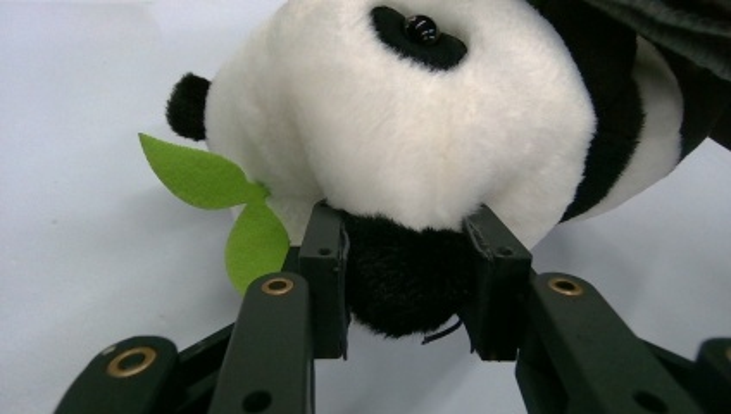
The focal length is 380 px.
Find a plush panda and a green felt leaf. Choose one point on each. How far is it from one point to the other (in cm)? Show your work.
Plush panda: pixel (414, 109), depth ≈ 10.4 cm
Green felt leaf: pixel (257, 245), depth ≈ 11.5 cm
Gap across the image ≈ 6.1 cm
Depth gap = 11.5 − 10.4 = 1.1 cm
Distance = √(gap across the image² + depth gap²) = √(6.1² + 1.1²) = 6.2 cm
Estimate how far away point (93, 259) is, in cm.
14.2
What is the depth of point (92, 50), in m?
0.209
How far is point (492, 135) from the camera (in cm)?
10.6
